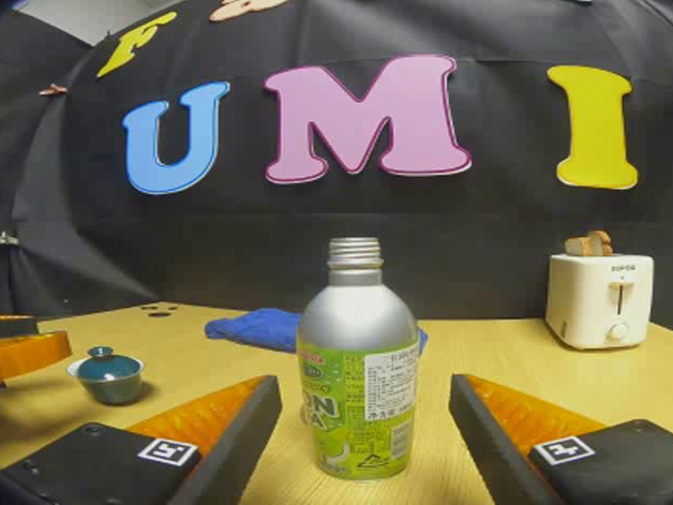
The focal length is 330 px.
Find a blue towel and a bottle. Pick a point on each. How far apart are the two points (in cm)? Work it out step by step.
Blue towel: pixel (265, 326), depth ≈ 48.3 cm
Bottle: pixel (356, 329), depth ≈ 15.1 cm
Difference in the image plane ≈ 16.3 cm
Depth difference = 48.3 - 15.1 = 33.2 cm
Straight-line distance = √(difference in the image plane² + depth difference²) = √(16.3² + 33.2²) = 37.0 cm
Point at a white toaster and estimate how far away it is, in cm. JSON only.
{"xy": [599, 283], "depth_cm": 33.7}
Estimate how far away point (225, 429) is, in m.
0.09
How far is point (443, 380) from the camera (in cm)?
32.7
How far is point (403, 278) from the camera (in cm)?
54.8
